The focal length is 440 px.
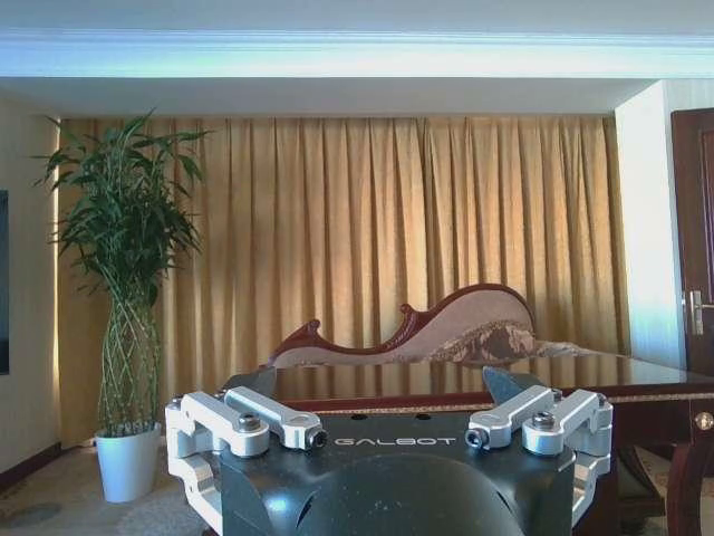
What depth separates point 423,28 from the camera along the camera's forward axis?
2450mm

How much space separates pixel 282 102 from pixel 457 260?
1.677 metres

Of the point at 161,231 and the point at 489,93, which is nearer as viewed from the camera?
the point at 161,231

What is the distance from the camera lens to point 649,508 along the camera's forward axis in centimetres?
181.1

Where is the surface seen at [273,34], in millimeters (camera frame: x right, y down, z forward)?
(-469, -1328, 2423)

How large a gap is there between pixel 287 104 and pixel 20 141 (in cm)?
168.1

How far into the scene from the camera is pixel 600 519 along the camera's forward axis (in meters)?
1.506

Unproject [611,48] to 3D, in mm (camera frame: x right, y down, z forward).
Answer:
(1504, -1335, 2585)

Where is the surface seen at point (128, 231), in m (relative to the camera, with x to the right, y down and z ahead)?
(-1.241, -0.227, 2.366)

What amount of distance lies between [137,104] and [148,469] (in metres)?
2.205

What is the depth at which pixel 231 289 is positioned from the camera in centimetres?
318.2

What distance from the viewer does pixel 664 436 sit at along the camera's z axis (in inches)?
42.96

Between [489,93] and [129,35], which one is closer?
[129,35]

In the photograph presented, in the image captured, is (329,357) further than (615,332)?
No

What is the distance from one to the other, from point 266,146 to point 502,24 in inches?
68.91

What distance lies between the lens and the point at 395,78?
2.531 m

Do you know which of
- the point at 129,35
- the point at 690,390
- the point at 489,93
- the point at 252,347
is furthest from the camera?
the point at 252,347

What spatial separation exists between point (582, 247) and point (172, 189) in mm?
3110

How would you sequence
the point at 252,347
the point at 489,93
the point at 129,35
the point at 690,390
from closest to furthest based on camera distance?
the point at 690,390 → the point at 129,35 → the point at 489,93 → the point at 252,347

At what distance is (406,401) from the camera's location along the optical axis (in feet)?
3.485

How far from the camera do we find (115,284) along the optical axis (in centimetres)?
240.4

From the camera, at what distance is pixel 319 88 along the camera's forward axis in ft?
8.664

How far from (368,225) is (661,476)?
2313 millimetres
